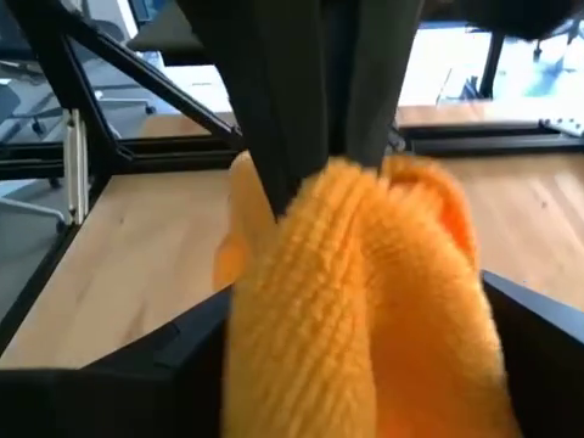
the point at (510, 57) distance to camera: 298.5 centimetres.
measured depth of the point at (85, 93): 54.4 centimetres.
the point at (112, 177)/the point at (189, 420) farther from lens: The point at (112, 177).
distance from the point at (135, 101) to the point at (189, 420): 281.4 centimetres.
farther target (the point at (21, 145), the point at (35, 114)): The point at (35, 114).
